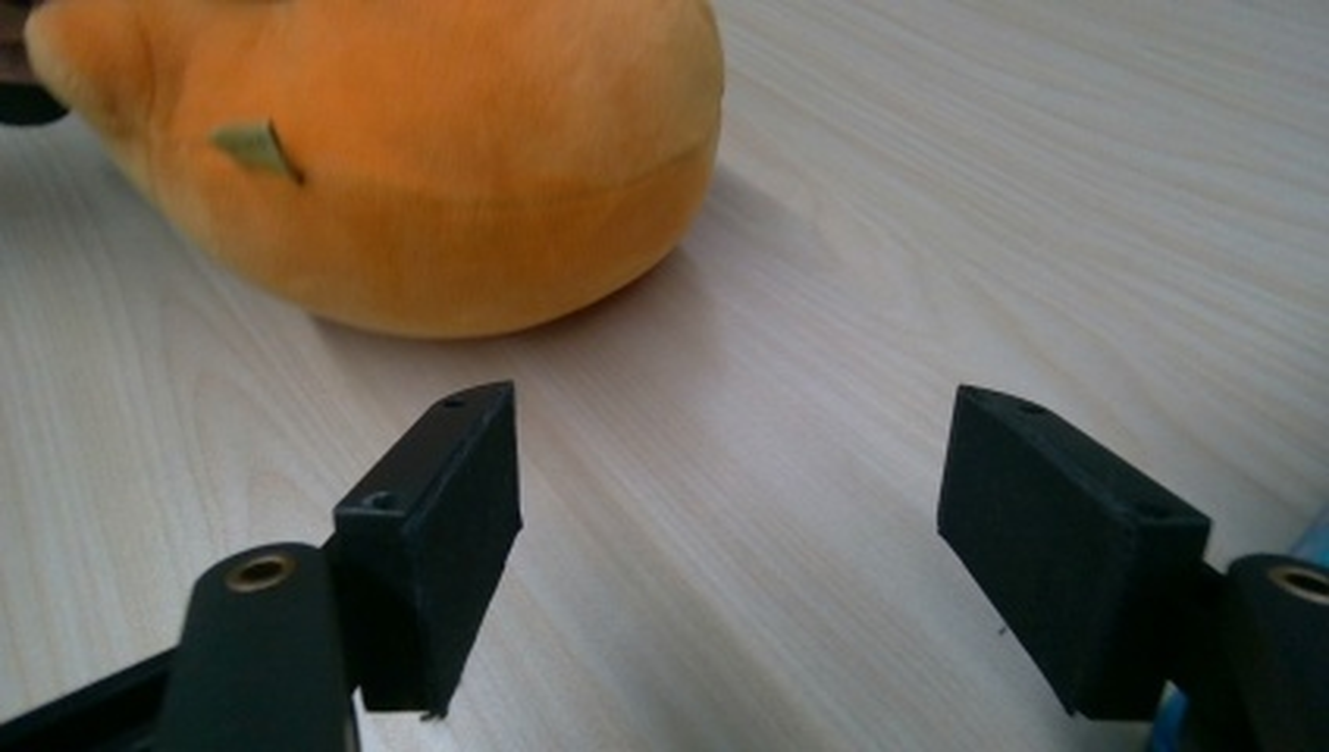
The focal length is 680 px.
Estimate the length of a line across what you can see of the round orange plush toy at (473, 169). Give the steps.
Physical size ≈ 13.3 cm
Endpoints: (126, 169), (709, 169)
Size in the image = 709 - 126 = 583 px
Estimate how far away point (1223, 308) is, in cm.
18.8
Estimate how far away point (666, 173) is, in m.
0.16
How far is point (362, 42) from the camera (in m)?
0.13
